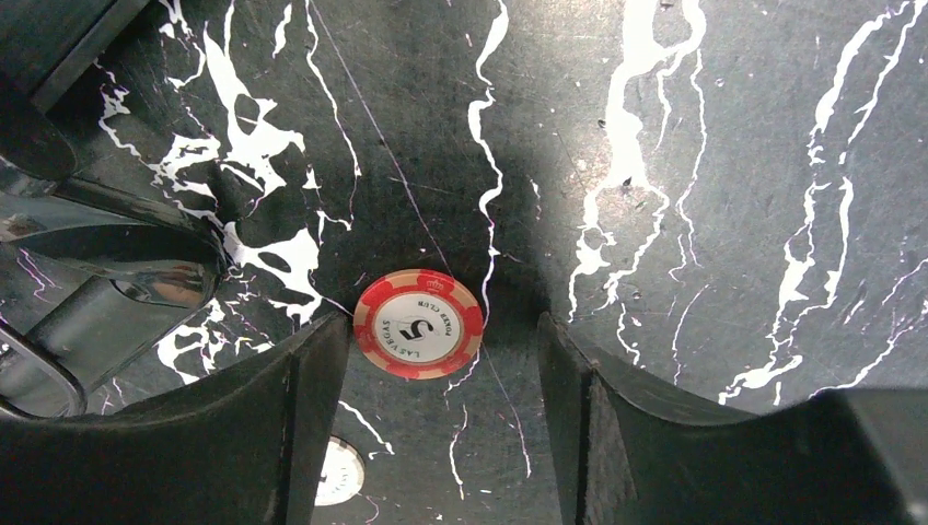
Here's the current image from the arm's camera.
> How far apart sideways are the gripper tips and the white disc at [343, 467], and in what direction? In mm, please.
39 to the left
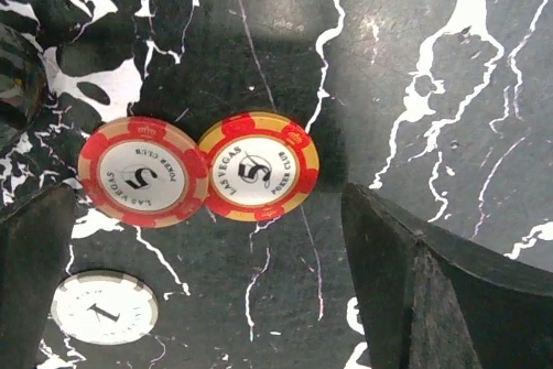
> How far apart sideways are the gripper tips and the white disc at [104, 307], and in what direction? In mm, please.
40 to the left
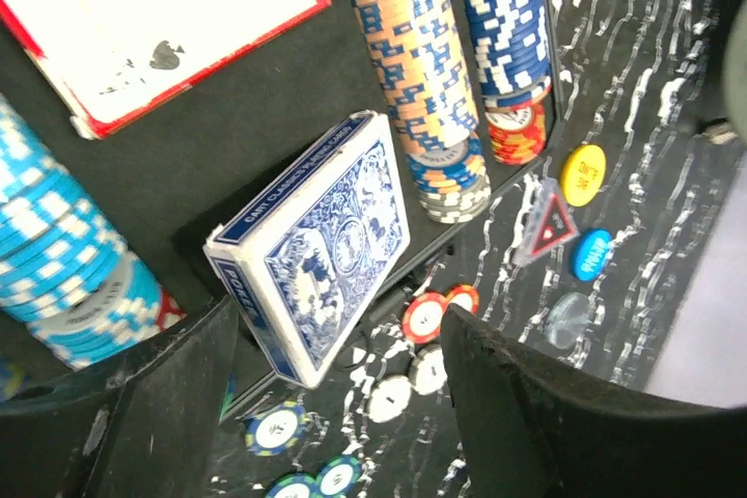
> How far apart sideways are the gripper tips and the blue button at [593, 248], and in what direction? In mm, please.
234 to the right
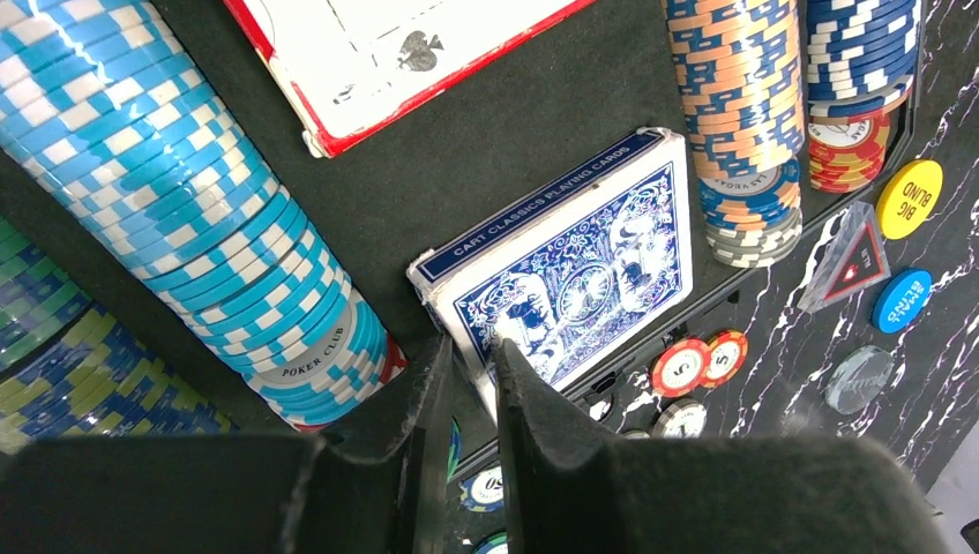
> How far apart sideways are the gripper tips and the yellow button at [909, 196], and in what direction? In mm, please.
266 to the right
